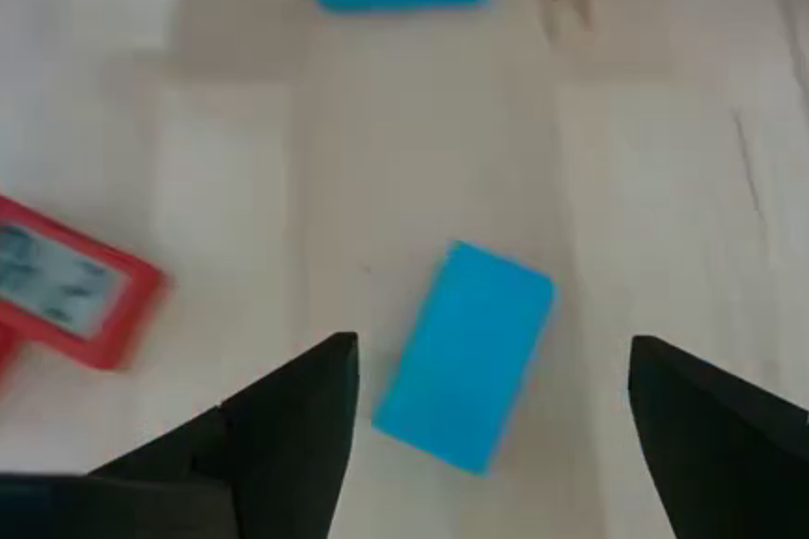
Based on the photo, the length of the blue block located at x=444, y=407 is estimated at 2.4 inches.
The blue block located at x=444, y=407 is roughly 1.4 inches across.
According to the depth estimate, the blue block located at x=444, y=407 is 6.9 inches from the camera.
